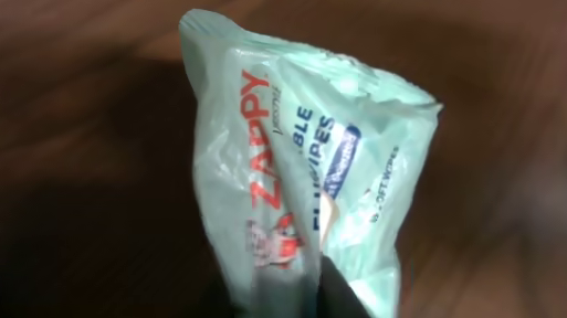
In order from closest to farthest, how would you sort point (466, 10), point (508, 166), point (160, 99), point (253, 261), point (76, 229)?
1. point (253, 261)
2. point (76, 229)
3. point (160, 99)
4. point (508, 166)
5. point (466, 10)

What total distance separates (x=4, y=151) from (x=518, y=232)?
0.241 meters

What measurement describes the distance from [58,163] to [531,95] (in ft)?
0.884

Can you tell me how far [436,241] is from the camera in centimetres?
17.4

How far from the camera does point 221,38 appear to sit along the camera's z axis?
3.30 inches

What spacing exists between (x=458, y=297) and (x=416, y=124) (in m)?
0.112

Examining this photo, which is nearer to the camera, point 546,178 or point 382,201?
point 382,201

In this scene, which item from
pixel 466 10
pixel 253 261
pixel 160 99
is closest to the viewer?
pixel 253 261

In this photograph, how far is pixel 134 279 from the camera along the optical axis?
0.438 feet

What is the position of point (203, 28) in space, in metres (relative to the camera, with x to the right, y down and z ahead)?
(-0.020, -0.033, 0.088)

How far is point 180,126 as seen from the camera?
0.161 m

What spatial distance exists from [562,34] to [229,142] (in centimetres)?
30.3

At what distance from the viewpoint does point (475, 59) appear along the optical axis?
231mm

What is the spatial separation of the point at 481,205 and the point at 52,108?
210 millimetres

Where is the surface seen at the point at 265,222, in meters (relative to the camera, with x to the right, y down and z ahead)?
(-0.004, 0.014, 0.079)

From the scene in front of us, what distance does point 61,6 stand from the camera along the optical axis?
167mm

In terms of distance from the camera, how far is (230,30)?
89mm

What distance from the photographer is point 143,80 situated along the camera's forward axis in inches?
6.46

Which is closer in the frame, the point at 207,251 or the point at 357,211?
the point at 357,211

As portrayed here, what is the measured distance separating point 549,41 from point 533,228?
15.2 centimetres

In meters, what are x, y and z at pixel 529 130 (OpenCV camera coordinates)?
(0.149, -0.017, 0.220)

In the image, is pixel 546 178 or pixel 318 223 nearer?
pixel 318 223

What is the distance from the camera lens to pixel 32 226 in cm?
13.1
